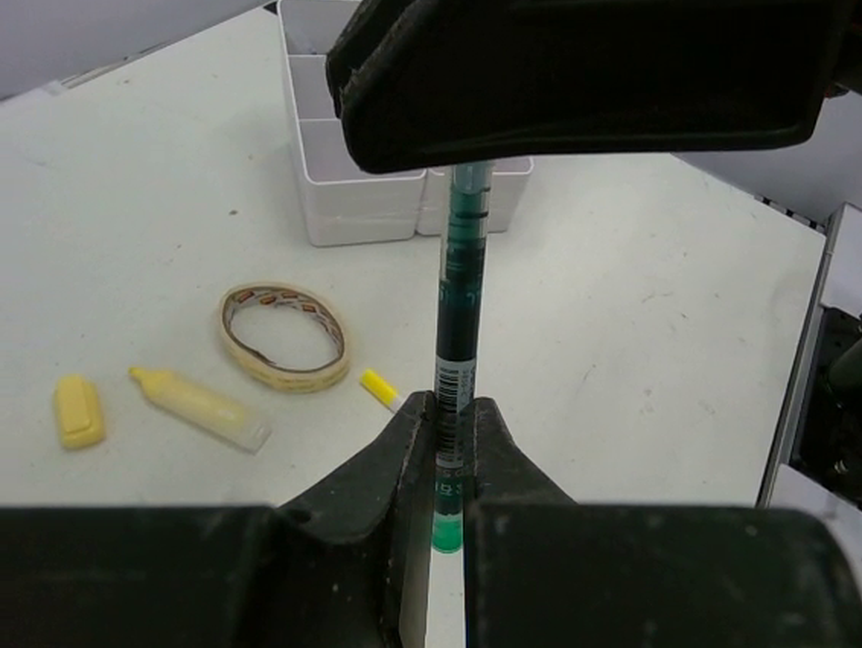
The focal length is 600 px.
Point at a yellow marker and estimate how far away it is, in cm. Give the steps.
Position in the image: (76, 397)
Edge pixels: (73, 376), (84, 447)
Span in the image = √((84 - 73)² + (447 - 376)²) = 72 px
Actual span ≈ 4.6 cm
Distance from the camera = focal length · actual span / span in the image = 600 · 4.6 / 72 = 38.3 cm
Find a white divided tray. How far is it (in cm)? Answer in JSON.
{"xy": [354, 206], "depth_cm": 47.5}
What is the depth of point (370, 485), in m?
0.088
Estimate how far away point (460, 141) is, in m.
0.105
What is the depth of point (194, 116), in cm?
56.4
